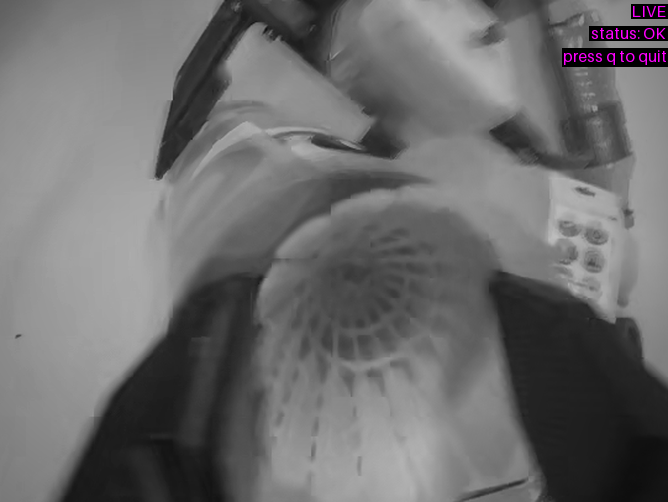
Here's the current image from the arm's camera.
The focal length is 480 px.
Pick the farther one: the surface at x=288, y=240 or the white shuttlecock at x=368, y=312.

The white shuttlecock at x=368, y=312.

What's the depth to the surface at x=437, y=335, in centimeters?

12.3 centimeters.

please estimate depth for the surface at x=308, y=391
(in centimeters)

10.8 centimeters.

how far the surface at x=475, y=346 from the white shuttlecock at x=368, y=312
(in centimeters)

2.7 centimeters.

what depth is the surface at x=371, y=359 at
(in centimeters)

11.8 centimeters.

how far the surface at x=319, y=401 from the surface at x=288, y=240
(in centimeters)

4.1 centimeters.

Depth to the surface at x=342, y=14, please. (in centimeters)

11.0 centimeters.

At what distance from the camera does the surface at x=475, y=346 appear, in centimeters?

11.7 centimeters.

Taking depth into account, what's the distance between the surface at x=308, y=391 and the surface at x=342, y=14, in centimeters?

8.6 centimeters.

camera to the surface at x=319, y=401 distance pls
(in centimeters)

10.9 centimeters.

